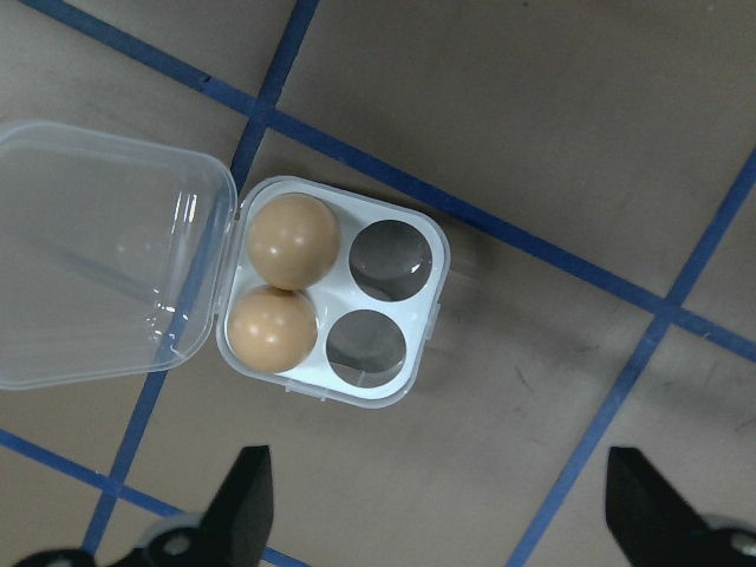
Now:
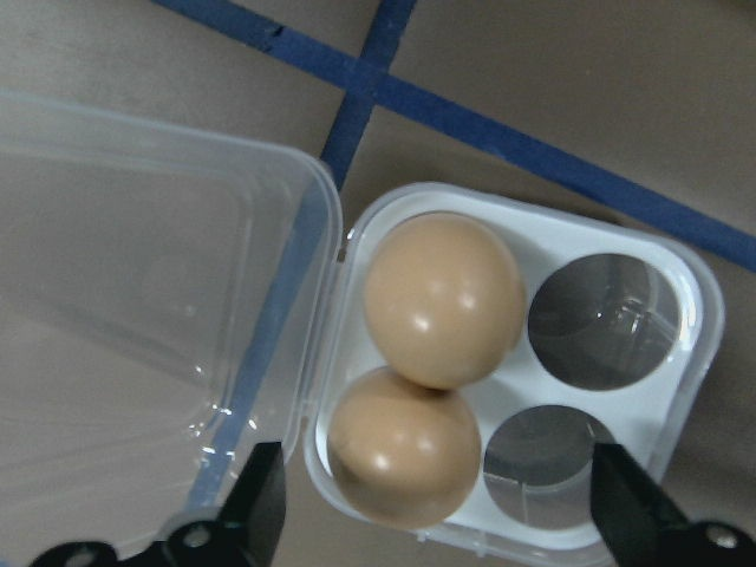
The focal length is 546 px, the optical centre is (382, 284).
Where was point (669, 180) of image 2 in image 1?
[444, 180]
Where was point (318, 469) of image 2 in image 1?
[224, 346]
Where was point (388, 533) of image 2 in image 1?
[277, 406]
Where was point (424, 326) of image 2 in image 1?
[276, 253]
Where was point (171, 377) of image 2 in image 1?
[134, 298]
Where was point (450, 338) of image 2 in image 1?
[290, 259]
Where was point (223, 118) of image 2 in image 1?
[172, 131]
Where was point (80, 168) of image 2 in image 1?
[78, 158]
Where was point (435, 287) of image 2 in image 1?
[282, 232]
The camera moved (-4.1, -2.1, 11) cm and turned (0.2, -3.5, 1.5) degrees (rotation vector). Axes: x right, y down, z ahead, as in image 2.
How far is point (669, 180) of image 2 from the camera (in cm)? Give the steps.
In image 1: (444, 180)
Lens distortion: small
Corrected for the turn = (444, 180) rotated by (-0.2, 3.5, -1.5) degrees = (475, 179)
Parallax in x = 475 - 669 = -194 px
Pixels from centre = 475 - 382 = 93 px
Depth = (focal length * move right - pixels from centre * move ahead) / parallax = (546 * (-4.1) - 93 * 11) / (-194) = (-2238.6 - 1023) / (-194) = -3261.6 / (-194) = 16.8 cm
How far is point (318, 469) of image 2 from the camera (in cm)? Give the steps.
In image 1: (224, 346)
Lens distortion: small
Corrected for the turn = (224, 346) rotated by (-0.2, 3.5, -1.5) degrees = (261, 351)
Parallax in y = 351 - 469 = -118 px
Pixels from centre = 351 - 284 = 67 px
Depth = (focal length * move down - pixels from centre * move ahead) / parallax = (546 * (-2.1) - 67 * 11) / (-118) = (-1146.6 - 737) / (-118) = -1883.6 / (-118) = 16.0 cm
